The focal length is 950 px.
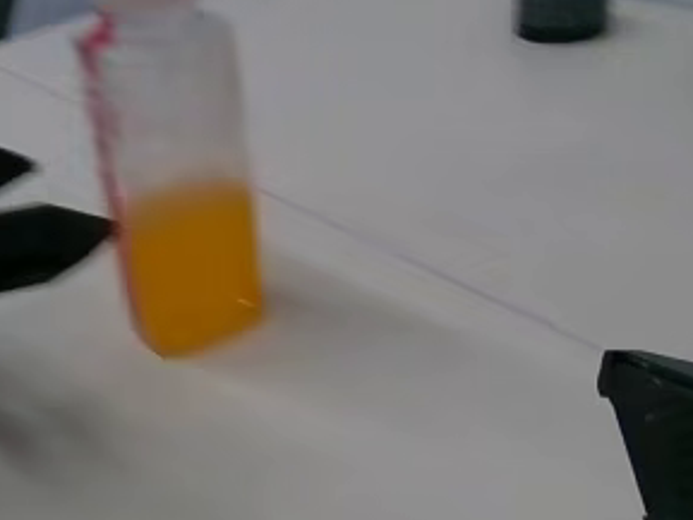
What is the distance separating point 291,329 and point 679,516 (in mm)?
304

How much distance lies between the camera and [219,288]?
35.5 centimetres

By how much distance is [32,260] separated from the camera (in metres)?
0.318

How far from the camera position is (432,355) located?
0.374 meters

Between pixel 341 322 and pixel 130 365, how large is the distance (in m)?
0.088

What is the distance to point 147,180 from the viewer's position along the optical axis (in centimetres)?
32.8

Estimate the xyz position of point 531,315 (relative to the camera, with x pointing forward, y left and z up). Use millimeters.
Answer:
(394, -72, -22)

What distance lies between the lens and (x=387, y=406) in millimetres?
349

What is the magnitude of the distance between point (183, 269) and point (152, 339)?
34 millimetres

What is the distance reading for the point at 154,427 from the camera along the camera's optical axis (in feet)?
1.113

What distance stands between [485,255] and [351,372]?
0.330 feet

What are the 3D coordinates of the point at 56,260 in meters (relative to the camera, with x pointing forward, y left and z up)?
(0.324, 0.102, 0.000)

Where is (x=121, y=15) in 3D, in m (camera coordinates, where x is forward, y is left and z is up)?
(0.314, 0.075, 0.082)

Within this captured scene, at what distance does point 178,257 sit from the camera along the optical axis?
0.344m

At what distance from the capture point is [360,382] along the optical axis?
361mm

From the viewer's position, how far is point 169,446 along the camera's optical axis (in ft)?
1.086
